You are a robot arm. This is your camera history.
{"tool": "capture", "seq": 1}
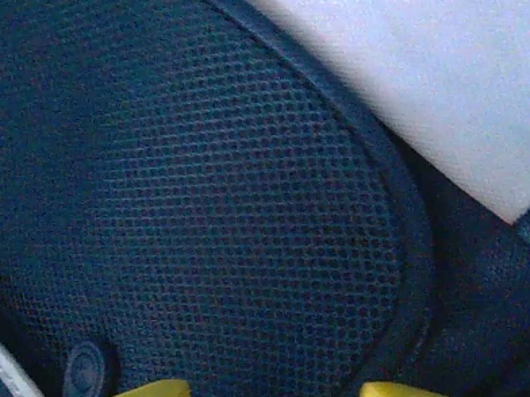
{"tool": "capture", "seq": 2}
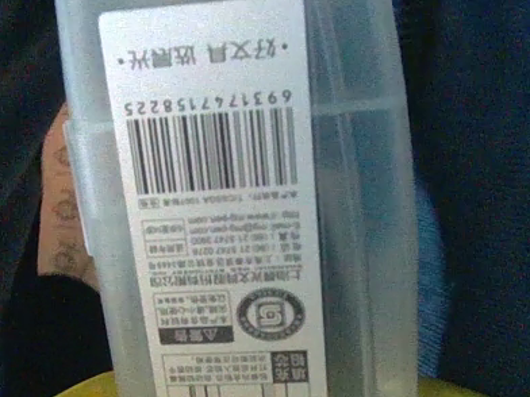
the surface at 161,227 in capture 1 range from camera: 0.115 meters.
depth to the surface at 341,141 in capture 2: 0.064 meters.
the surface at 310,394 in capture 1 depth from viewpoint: 0.098 meters.
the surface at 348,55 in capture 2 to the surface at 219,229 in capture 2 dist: 0.026 meters.
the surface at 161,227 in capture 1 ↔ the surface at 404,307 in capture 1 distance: 0.054 meters.
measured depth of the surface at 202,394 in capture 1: 0.108 meters.
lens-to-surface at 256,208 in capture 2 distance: 0.064 meters.
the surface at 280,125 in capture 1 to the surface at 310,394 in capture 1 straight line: 0.052 meters.
